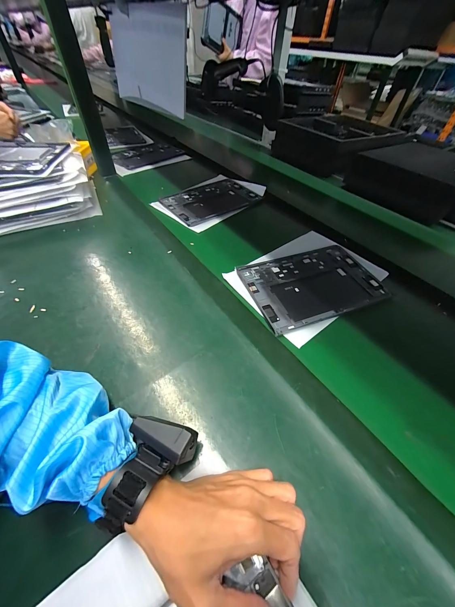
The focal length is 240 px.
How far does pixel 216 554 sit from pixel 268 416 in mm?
142

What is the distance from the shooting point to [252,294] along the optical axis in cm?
44.0

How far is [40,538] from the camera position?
0.232 m

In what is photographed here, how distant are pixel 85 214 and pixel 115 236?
0.118 metres

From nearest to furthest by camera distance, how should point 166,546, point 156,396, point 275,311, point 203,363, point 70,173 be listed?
point 166,546, point 156,396, point 203,363, point 275,311, point 70,173

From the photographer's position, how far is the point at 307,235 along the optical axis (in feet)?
1.898

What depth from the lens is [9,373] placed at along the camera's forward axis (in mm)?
255

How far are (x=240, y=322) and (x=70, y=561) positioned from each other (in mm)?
317

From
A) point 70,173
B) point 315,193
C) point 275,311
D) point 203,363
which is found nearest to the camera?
point 203,363

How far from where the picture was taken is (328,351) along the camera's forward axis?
36.6cm

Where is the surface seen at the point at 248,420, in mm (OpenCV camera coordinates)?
(27, 147, 298)

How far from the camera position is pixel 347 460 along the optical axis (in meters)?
0.268

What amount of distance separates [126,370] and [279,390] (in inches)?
8.49

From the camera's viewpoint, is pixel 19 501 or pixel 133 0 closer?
pixel 19 501

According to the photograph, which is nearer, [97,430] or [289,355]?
[97,430]

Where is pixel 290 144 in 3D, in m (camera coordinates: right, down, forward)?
(0.245, -0.615, 0.916)

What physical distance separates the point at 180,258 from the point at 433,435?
18.89 inches

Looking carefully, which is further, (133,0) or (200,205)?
(133,0)

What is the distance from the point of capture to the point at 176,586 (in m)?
0.180

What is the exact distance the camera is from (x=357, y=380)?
1.101ft

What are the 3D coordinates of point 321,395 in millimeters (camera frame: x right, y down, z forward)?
(126, 123, 318)

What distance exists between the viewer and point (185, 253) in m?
0.503

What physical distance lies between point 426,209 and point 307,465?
776 millimetres
